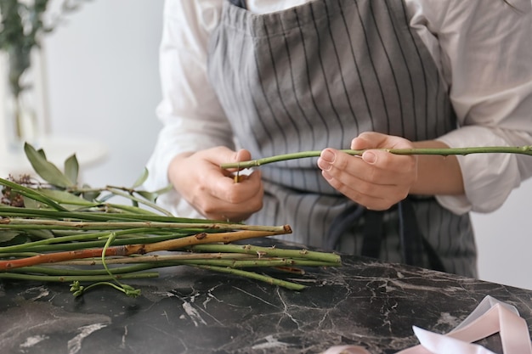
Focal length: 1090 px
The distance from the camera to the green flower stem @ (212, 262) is 110.8 centimetres.
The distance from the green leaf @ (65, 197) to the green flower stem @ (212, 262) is 20.4 centimetres.
